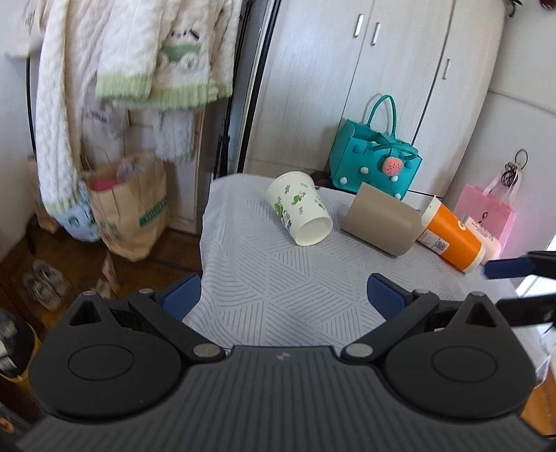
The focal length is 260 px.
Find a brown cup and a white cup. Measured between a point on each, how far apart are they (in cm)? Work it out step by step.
Brown cup: pixel (380, 224), depth ≈ 32.9 cm
White cup: pixel (300, 212), depth ≈ 30.6 cm
Difference across the image ≈ 11.1 cm
Depth difference = 32.9 − 30.6 = 2.3 cm
Total distance = √(difference across the image² + depth difference²) = √(11.1² + 2.3²) = 11.3 cm
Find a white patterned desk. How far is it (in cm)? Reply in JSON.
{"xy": [278, 278], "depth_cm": 27.2}
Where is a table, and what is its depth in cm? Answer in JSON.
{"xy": [278, 295], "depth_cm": 25.2}
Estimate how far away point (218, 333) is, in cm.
19.4
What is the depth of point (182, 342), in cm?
6.1
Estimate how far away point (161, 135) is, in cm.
82.7
